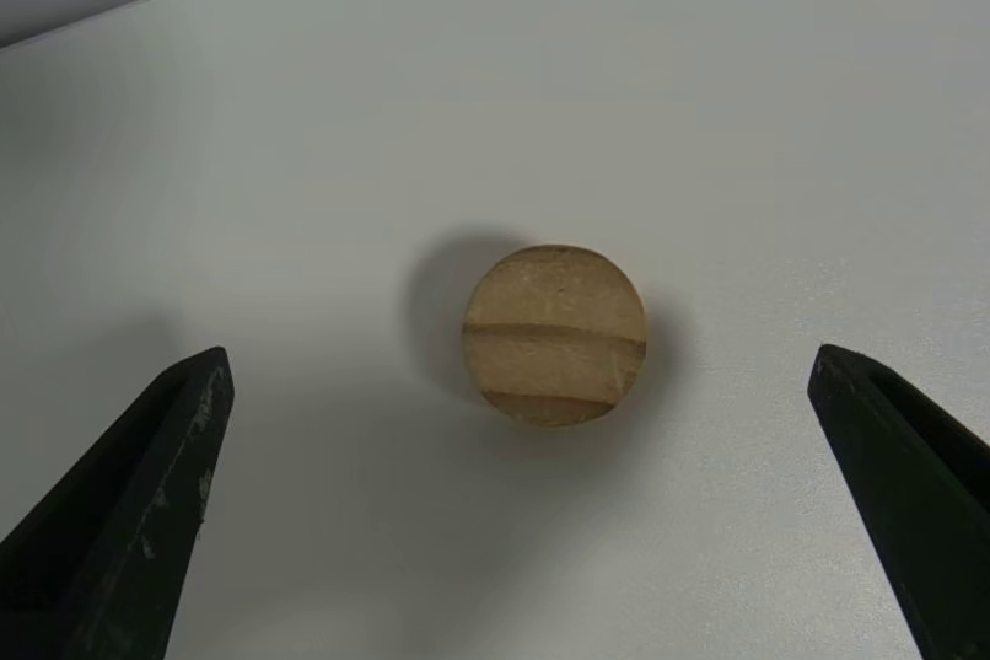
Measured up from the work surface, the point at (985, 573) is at 8.4 cm.
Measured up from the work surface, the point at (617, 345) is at 2.6 cm.
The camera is 16.5 cm above the work surface.
